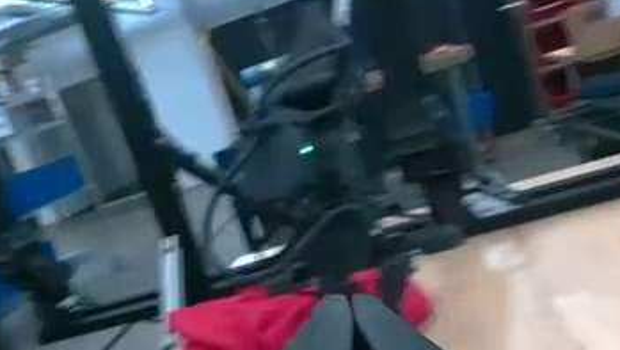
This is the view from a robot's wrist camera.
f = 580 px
Pixel 174,297 is how far from the camera? Use m. Answer: approx. 0.711 metres
Can you estimate how far pixel 107,29 is from pixel 174,297? Use m. Answer: approx. 0.348 metres
depth check: pixel 183,153 vs pixel 105,146, which is farther Answer: pixel 105,146
Need depth of pixel 619,68 from the camera. Use m. Answer: approx. 2.730 metres
Looking at this photo, what's the depth of pixel 107,29? Use m. Answer: approx. 0.740 metres
If I drew a straight line from pixel 619,68 to pixel 302,308, how long would it be? Use m. Answer: approx. 2.681 metres
Of the two, pixel 302,308 and pixel 439,23, which one is farther back? Answer: pixel 439,23
